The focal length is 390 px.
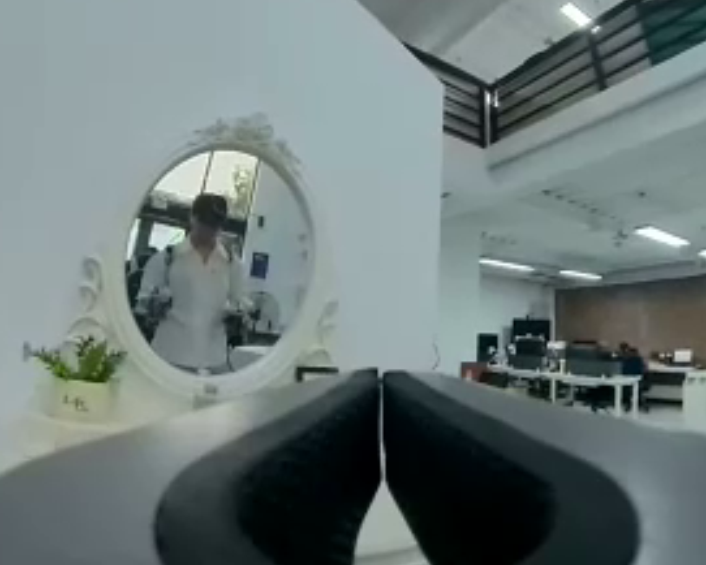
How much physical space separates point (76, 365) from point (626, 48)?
11.830 ft

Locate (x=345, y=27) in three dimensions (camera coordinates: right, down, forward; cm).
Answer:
(-3.6, -86.5, 115.5)

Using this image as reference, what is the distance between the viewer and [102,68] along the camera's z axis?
0.803 metres

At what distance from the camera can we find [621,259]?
5056mm

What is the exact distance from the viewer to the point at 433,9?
4.354 meters

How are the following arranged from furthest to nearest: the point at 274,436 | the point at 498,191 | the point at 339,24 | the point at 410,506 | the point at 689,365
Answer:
the point at 689,365 → the point at 498,191 → the point at 339,24 → the point at 410,506 → the point at 274,436

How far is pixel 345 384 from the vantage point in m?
0.112

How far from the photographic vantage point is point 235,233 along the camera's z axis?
100.3 cm

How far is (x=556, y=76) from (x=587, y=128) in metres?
0.774

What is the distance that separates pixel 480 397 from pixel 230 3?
1277 millimetres

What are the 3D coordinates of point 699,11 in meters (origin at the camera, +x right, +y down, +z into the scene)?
(2.622, -1.845, 1.840)

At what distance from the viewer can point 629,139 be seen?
2.267 m

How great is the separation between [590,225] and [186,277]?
15.342 ft

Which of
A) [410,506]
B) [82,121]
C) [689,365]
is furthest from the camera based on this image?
[689,365]

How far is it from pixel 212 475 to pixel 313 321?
3.214ft

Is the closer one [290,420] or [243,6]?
[290,420]

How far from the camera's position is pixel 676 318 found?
15.491 ft

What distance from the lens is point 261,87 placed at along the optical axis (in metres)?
1.010

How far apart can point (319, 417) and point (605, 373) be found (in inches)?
236.32

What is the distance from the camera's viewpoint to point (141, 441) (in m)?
0.077

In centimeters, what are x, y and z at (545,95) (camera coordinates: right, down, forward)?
(174.3, -161.0, 299.5)

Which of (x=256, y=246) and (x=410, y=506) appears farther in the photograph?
(x=256, y=246)

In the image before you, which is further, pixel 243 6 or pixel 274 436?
pixel 243 6
